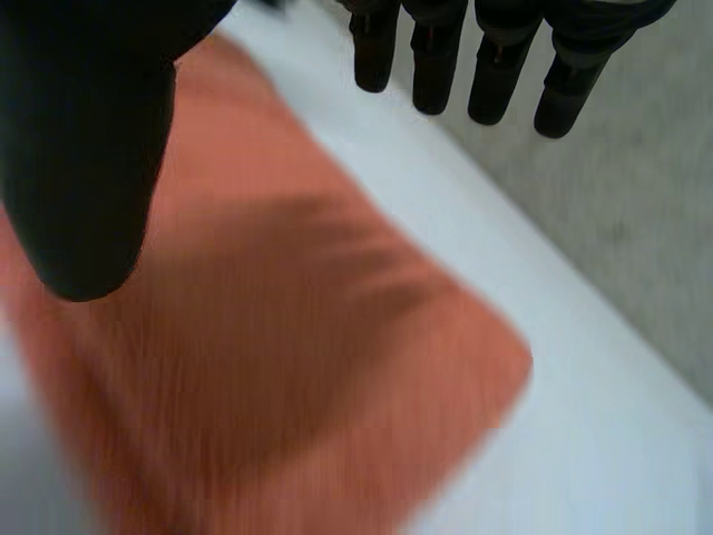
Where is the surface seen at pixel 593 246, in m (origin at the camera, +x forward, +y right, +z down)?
(0.602, 0.332, -0.024)

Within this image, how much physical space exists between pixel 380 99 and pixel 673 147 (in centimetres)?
37.2

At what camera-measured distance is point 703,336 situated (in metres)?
0.541

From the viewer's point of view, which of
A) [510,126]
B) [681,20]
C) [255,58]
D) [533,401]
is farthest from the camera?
[510,126]

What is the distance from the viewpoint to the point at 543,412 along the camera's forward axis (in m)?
0.277

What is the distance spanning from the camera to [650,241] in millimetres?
562

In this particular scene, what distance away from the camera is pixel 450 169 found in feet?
1.849

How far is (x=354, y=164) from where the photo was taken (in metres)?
0.373

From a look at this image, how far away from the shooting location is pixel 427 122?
2.283 feet

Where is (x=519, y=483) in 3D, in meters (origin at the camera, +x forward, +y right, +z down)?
(0.217, 0.083, 0.109)

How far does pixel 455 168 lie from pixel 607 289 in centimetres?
26.8

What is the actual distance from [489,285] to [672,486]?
0.634ft

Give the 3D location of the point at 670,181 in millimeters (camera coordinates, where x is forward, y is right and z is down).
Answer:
(543, 397, -104)

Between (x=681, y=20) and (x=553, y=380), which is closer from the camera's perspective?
(x=553, y=380)

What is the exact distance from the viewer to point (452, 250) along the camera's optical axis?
370mm

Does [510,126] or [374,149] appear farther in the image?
[510,126]

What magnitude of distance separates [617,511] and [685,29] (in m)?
0.555

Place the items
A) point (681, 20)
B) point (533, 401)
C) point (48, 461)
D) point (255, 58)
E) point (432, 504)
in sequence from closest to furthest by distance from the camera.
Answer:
point (48, 461), point (432, 504), point (533, 401), point (255, 58), point (681, 20)

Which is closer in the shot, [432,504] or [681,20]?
[432,504]

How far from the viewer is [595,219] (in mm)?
597

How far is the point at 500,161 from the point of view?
0.664 metres

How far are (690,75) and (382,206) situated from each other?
45.5 centimetres

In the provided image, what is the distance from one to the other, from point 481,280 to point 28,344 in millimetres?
312
